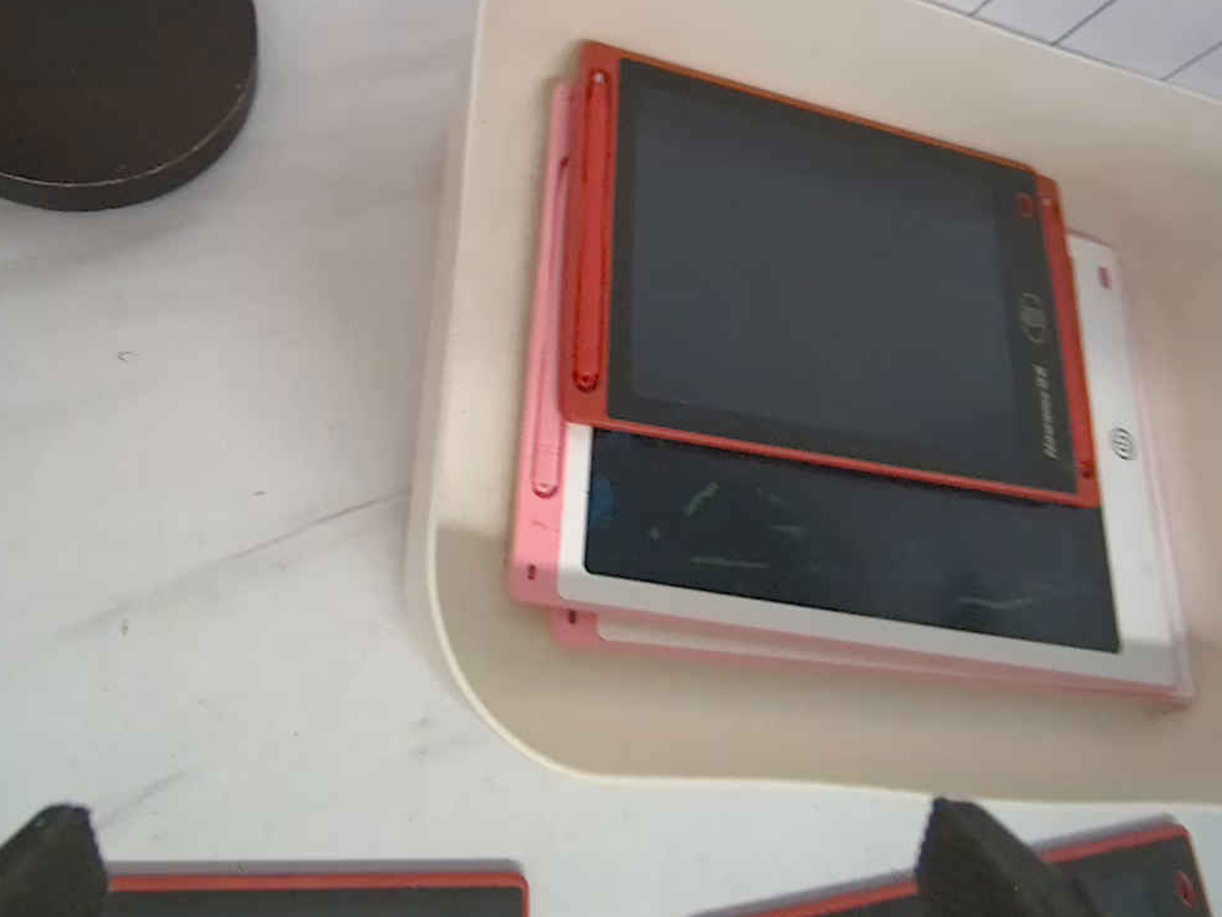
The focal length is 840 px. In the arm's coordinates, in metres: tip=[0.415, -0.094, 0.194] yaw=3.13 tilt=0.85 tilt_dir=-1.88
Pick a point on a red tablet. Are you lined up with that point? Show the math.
Red tablet: at (821, 294)
Spot straight below the gripper: (302, 735)
Gap right in the picture: about 0.187 m
Gap up in the picture: about 0.146 m
Picture right, in the arm's axes = (cos(yaw), sin(yaw)) = (cos(3.13), sin(3.13)) = (-1.000, 0.012)
Picture up, in the arm's axes = (-sin(yaw), cos(yaw)) = (-0.012, -1.000)
Move = gap right * picture right + gap up * picture up = 0.187 * (-1.000, 0.012) + 0.146 * (-0.012, -1.000) = (-0.189, -0.144) m
Goal = tip + move = (0.415, -0.094) + (-0.189, -0.144) = (0.226, -0.238) m
Distance to move = sqrt((-0.189)^2 + (-0.144)^2) = 0.238 m
Lined up (within 0.02 m)? 0.238 >= 0.02, so no
